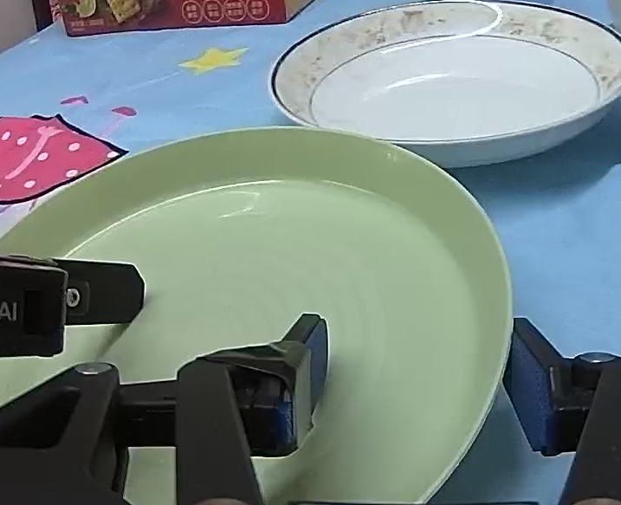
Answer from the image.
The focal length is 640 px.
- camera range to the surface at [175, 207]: 8.6 inches
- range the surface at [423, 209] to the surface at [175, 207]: 3.4 inches
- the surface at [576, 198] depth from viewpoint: 9.1 inches
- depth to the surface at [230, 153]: 8.5 inches
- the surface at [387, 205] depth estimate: 7.6 inches
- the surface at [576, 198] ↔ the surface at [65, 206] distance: 7.3 inches
